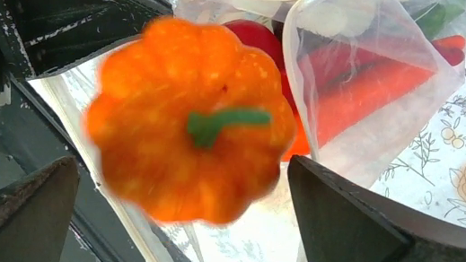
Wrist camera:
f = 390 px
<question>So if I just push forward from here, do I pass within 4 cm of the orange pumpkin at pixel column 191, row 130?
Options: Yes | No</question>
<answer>Yes</answer>
